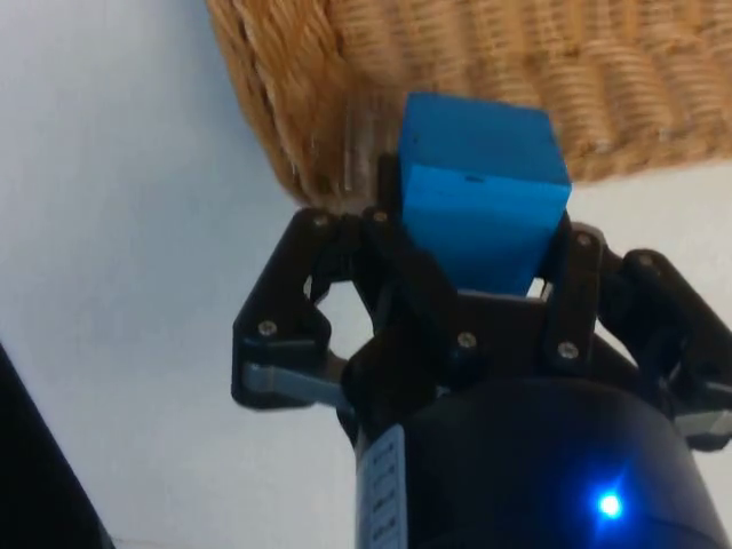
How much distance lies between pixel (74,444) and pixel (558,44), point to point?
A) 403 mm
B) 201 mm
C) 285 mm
A

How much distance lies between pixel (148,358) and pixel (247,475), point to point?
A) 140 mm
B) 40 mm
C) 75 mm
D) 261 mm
A

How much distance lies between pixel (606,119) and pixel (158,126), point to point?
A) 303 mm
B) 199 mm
B

